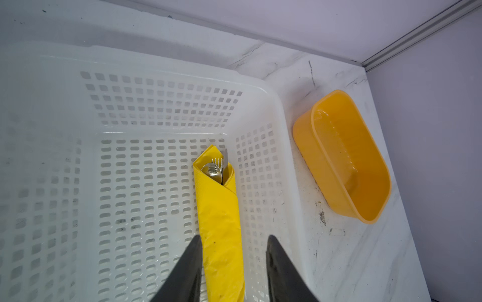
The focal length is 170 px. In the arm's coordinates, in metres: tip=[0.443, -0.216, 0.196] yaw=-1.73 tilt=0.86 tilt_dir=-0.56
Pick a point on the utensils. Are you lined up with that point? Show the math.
Utensils: at (216, 167)
Spot straight below the gripper: (186, 223)
Gap right in the picture ≈ 0.036 m
Gap up in the picture ≈ 0.074 m
Picture right, in the arm's axes = (cos(yaw), sin(yaw)) = (cos(-1.73), sin(-1.73)) = (-0.159, -0.987)
Picture up, in the arm's axes = (-sin(yaw), cos(yaw)) = (0.987, -0.159)
Move = gap right * picture right + gap up * picture up = 0.036 * (-0.159, -0.987) + 0.074 * (0.987, -0.159) = (0.067, -0.047) m
Goal = tip + move = (0.443, -0.216) + (0.067, -0.047) = (0.510, -0.263) m
Length of the move = sqrt(0.067^2 + (-0.047)^2) = 0.082 m
Lined up (within 0.02 m)? 0.082 >= 0.02, so no
